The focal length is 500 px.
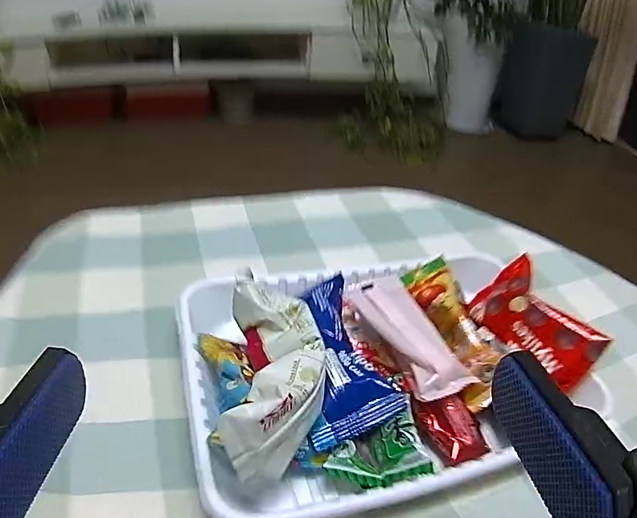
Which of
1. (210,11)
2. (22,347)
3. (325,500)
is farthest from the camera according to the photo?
(210,11)

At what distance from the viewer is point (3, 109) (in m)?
1.68

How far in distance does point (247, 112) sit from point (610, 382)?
1.92 metres

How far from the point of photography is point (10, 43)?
5.020ft

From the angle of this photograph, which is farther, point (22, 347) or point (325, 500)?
point (22, 347)

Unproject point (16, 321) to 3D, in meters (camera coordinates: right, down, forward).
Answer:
(-0.252, 0.057, 0.360)

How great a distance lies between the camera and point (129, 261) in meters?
0.45

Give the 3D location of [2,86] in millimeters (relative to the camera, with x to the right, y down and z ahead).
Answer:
(-1264, -671, 1609)

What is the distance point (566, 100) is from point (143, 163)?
1.94 m

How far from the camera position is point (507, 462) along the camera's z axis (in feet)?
0.92

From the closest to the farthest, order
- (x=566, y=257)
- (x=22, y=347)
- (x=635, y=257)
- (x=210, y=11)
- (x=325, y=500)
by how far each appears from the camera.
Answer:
(x=325, y=500) → (x=22, y=347) → (x=566, y=257) → (x=635, y=257) → (x=210, y=11)

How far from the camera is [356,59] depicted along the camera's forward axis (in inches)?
78.75

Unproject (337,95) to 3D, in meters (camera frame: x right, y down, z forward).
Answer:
(0.091, -0.744, 2.181)

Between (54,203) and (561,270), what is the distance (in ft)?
4.87

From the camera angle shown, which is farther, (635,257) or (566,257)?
(635,257)

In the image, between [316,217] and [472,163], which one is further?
[472,163]

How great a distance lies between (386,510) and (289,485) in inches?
2.40

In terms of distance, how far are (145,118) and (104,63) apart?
1.010 ft

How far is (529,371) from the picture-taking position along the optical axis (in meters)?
0.10

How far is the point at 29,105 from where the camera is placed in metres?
1.78

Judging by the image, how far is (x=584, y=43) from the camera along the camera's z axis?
1.93 metres

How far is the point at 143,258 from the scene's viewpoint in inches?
17.87

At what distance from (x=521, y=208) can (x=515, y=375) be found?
68.38 inches
